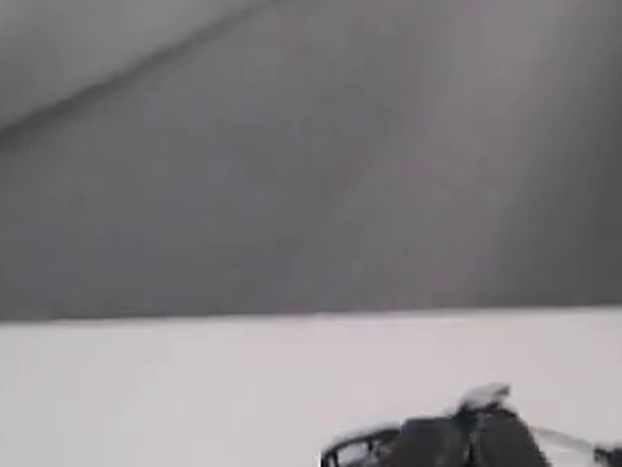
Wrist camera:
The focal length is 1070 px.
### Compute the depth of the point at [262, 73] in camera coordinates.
1.122 m.

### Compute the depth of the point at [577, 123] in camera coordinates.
1.106 m.

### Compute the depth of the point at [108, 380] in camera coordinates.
0.666 m.

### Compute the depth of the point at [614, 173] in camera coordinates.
1.115 m.

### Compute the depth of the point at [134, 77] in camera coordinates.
1.133 m.

